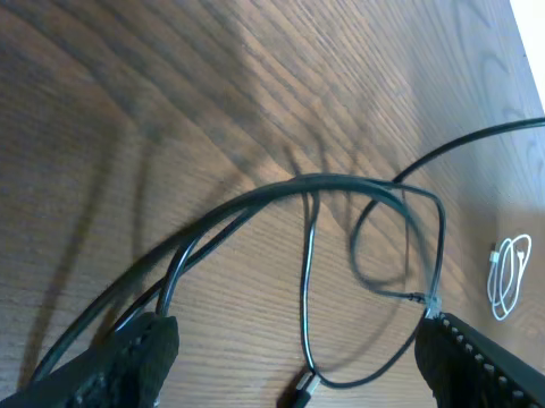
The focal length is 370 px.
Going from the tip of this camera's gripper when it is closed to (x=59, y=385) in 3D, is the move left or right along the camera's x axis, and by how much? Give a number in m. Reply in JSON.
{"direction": "left", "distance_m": 0.041}

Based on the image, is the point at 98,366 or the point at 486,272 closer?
the point at 98,366

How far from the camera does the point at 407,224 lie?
312 millimetres

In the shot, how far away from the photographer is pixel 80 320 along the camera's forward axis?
0.148 m

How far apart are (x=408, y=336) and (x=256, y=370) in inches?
7.45

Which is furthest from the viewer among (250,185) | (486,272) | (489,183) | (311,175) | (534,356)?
(534,356)

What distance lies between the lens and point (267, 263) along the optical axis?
0.209 m

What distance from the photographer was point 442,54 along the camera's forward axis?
0.319 m

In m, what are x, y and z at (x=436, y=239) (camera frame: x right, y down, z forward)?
(0.163, 0.036, 0.355)

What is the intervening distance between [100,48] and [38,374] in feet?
0.402

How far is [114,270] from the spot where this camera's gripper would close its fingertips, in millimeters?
91

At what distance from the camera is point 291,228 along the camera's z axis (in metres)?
0.219

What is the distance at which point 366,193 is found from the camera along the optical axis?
264mm

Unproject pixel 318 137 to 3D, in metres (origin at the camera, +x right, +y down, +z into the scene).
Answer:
(0.028, -0.041, 0.224)

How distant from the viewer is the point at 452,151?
1.166ft

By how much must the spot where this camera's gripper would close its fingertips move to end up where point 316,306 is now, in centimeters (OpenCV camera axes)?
(2.3, 3.4, 14.8)

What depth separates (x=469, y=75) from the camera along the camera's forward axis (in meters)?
0.364

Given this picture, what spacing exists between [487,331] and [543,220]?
0.313 m

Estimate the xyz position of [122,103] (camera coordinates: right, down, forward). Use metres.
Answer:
(-0.058, -0.039, 0.148)

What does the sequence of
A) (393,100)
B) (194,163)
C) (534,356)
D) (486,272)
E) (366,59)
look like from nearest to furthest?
(194,163) < (366,59) < (393,100) < (486,272) < (534,356)

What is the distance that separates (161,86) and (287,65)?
75mm

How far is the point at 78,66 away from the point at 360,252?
207mm

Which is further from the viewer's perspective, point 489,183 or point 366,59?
point 489,183

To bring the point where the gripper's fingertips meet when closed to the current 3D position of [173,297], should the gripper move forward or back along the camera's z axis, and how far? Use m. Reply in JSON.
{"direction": "forward", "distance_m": 0.078}

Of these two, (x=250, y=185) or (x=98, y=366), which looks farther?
(x=250, y=185)

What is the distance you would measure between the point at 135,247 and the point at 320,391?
17.7 centimetres

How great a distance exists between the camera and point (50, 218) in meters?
0.137
